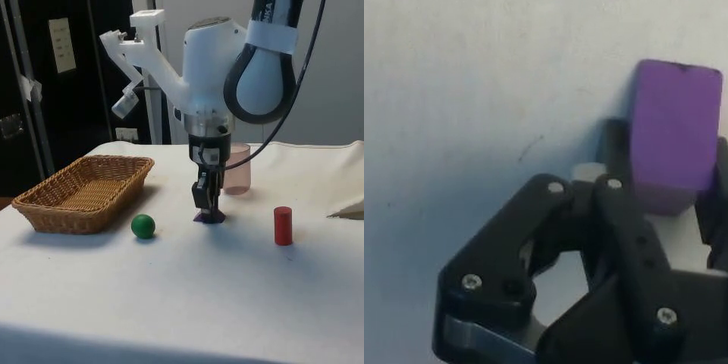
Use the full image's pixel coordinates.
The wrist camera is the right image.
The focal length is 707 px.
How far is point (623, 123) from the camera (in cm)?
24.0
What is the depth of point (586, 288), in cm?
29.1
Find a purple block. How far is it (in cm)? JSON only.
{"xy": [676, 137], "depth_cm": 23.9}
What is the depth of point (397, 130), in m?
0.24
